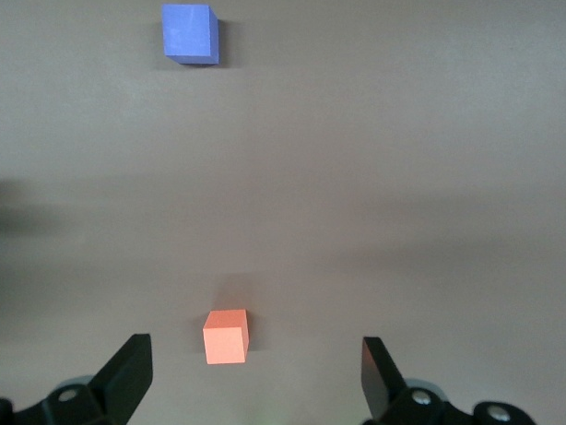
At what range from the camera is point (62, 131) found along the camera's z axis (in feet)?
1.761

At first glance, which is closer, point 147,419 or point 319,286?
point 319,286

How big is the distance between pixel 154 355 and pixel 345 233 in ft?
1.298

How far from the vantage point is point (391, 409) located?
102 millimetres

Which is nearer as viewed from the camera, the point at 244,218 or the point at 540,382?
the point at 244,218

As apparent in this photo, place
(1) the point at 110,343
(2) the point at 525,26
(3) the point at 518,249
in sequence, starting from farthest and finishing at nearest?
(1) the point at 110,343, (3) the point at 518,249, (2) the point at 525,26

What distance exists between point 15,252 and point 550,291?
0.893 metres

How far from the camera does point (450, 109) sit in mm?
526

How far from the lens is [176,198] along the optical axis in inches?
22.04

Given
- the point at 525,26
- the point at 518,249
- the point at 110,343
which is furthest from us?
the point at 110,343

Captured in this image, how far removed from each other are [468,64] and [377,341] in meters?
0.513

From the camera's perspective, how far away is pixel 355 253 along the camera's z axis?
57.9 centimetres

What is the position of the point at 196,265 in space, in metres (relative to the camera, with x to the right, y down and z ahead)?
(-0.141, 0.086, 0.585)

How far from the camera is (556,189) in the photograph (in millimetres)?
553

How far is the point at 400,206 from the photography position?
0.560 m

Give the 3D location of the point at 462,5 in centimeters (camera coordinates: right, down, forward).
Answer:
(25.1, -29.0, 49.4)

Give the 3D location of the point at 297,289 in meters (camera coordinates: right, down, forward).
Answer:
(0.024, 0.129, 0.594)

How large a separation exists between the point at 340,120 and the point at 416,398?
471mm

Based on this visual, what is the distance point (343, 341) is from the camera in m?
0.615

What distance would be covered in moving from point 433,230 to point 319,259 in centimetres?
18.9

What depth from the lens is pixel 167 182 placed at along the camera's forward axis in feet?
1.818

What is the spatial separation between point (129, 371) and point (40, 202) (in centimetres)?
55.0

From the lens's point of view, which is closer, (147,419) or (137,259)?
(137,259)
